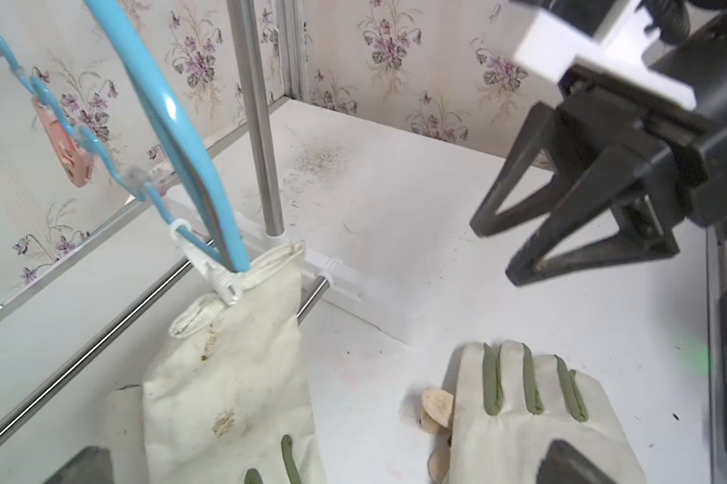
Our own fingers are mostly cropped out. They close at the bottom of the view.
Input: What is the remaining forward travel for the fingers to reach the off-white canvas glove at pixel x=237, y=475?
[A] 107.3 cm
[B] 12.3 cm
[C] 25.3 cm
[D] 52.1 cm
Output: B
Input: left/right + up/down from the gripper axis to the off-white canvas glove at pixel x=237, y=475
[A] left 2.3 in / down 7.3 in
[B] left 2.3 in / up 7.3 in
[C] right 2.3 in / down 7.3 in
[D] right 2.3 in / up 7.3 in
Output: A
